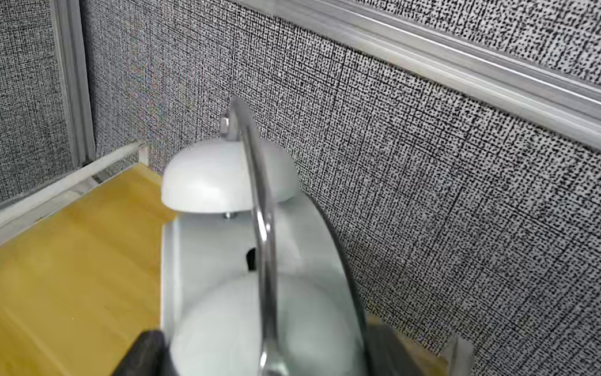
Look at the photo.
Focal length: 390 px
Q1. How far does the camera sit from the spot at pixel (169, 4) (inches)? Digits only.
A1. 21.2

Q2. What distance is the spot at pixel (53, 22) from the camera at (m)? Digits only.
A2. 0.663

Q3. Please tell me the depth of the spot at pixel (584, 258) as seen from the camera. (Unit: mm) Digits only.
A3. 369

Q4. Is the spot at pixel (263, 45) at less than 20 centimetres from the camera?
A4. Nope.

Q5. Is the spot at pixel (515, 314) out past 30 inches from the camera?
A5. Nope.

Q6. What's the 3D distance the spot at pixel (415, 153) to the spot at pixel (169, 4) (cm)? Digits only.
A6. 40.5

